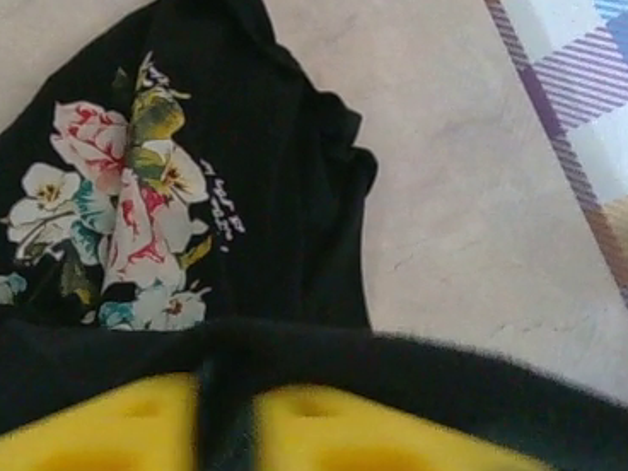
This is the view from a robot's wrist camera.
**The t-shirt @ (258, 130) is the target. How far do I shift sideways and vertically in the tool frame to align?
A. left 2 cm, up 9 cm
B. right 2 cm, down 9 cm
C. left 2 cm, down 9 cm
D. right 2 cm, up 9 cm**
B

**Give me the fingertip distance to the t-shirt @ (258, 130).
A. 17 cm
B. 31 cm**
B

